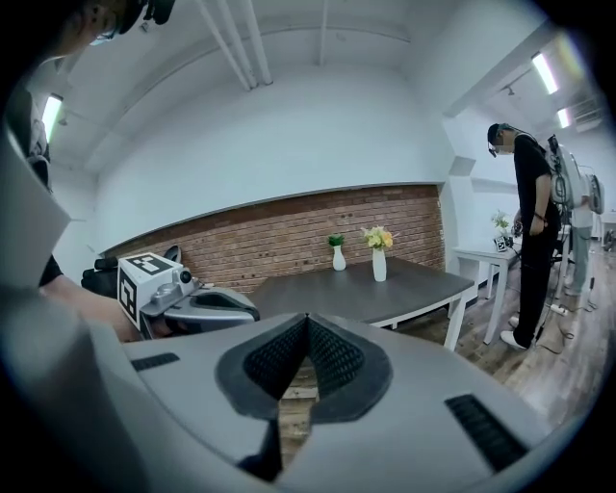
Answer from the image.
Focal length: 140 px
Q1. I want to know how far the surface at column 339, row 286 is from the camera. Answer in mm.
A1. The depth is 854 millimeters.

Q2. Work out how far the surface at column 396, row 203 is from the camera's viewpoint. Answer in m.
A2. Somewhere near 1.251 meters.

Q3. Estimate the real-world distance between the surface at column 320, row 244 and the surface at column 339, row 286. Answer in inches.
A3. Estimated: 20.1 inches.

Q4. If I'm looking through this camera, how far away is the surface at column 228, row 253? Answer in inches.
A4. That's 51.3 inches.

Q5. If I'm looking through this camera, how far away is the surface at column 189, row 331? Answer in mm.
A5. I'd say 132 millimeters.

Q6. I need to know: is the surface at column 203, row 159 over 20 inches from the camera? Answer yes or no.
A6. Yes.

